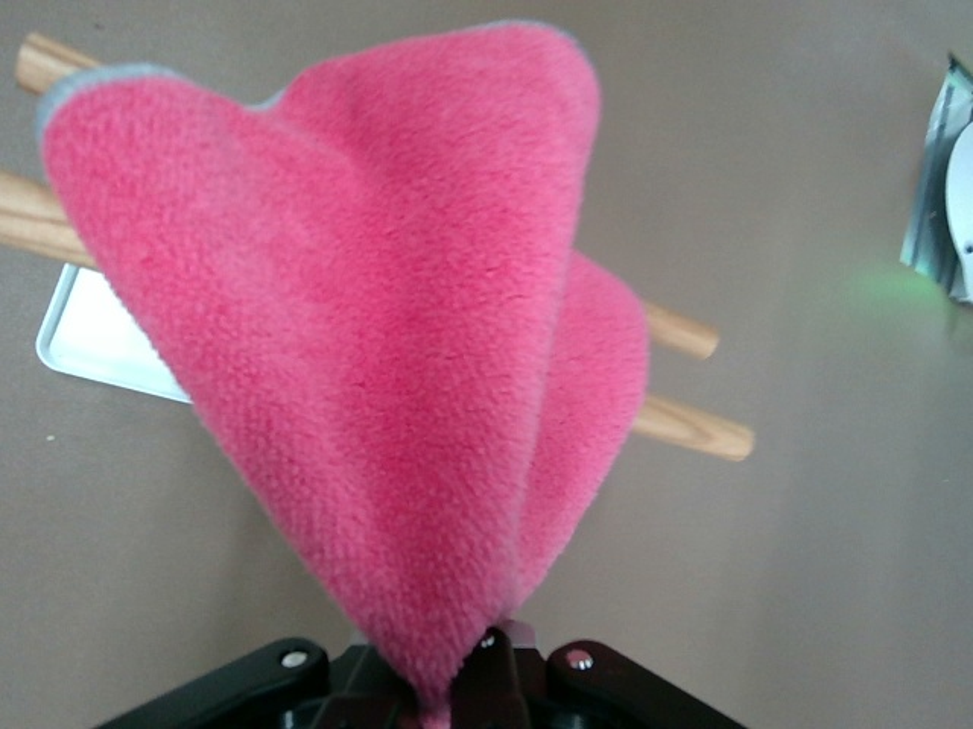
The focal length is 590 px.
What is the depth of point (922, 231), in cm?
47.6
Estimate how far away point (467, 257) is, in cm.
12.9
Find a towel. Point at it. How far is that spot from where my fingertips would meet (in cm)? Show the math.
Where the fingertips would meet: at (454, 593), depth ~ 16.4 cm
Towel: at (342, 258), depth ~ 13.0 cm
Ahead = object depth - fingertip depth = 13.0 - 16.4 = -3.4 cm
Right of the fingertips ~ -2.3 cm
Down from the fingertips ~ -8.7 cm
Total distance = sqrt(ahead**2 + right**2 + down**2) = sqrt((-3.4)**2 + (-2.3)**2 + (-8.7)**2) = 9.6 cm
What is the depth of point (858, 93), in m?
0.442
